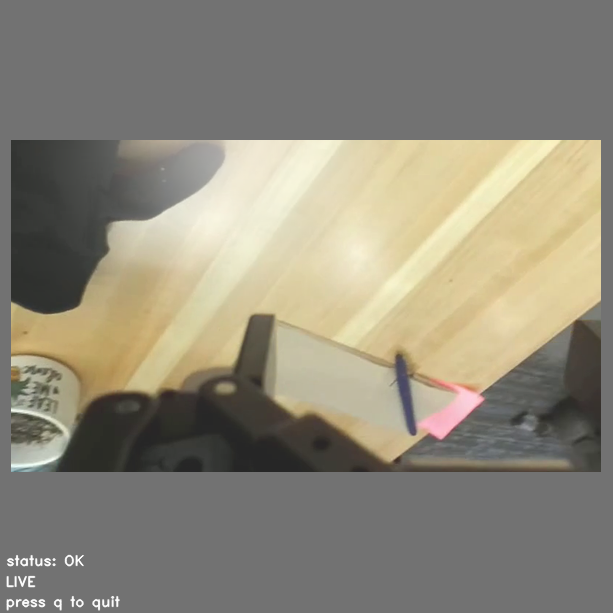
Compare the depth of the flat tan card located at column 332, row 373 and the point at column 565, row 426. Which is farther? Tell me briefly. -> My answer is the point at column 565, row 426.
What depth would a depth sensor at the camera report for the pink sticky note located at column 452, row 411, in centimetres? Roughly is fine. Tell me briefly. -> Roughly 58 cm.
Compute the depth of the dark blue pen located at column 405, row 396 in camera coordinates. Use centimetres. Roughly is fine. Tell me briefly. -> The camera is 52 cm from the dark blue pen located at column 405, row 396.
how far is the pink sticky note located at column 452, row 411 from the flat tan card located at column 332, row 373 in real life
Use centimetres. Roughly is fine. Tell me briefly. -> 16 cm or so.
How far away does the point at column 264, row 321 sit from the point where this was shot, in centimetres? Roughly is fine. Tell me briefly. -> 15 cm from the camera.
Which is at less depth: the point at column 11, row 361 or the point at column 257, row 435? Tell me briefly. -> The point at column 257, row 435, by the look of it.
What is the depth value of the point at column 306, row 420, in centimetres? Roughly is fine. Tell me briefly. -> Around 10 cm.
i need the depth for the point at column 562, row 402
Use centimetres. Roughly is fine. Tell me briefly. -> Approximately 205 cm.
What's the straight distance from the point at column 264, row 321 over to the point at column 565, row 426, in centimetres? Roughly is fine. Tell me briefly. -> roughly 218 cm
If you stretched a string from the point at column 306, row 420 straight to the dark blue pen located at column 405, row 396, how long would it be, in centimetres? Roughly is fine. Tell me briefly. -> That's roughly 44 cm.
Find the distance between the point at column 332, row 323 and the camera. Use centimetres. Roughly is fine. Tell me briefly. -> It's about 46 cm away.
